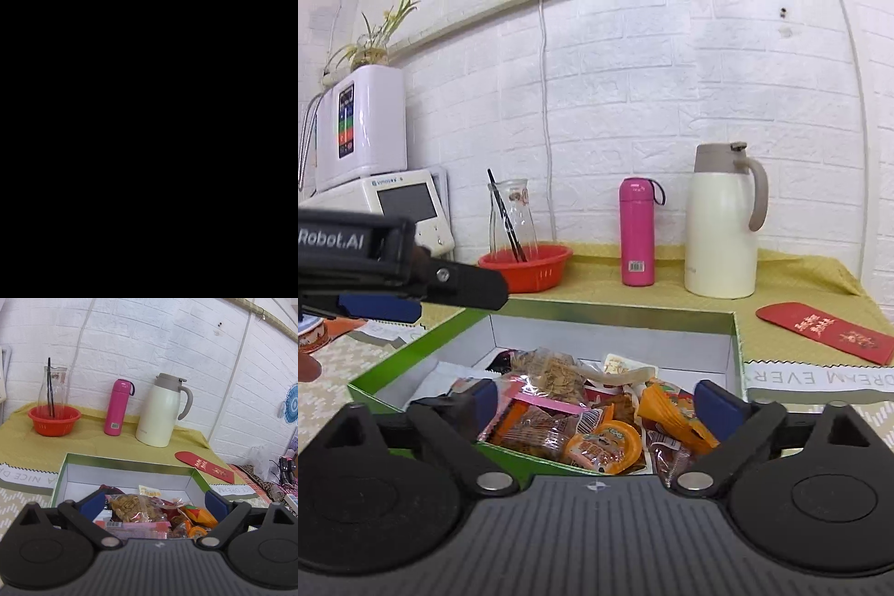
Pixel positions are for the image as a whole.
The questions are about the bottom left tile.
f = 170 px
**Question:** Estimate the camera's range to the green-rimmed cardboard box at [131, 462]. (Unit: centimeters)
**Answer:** The green-rimmed cardboard box at [131, 462] sits about 33.0 centimetres away.

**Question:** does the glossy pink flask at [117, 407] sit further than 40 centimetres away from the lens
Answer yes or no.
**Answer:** yes

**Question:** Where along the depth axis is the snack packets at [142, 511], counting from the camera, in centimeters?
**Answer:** About 23.3 centimetres.

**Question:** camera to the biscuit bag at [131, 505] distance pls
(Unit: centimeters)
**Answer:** I'd say 23.9 centimetres.

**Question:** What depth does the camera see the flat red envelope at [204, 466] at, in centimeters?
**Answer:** 56.3 centimetres from the camera.

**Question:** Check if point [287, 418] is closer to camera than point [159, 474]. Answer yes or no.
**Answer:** no

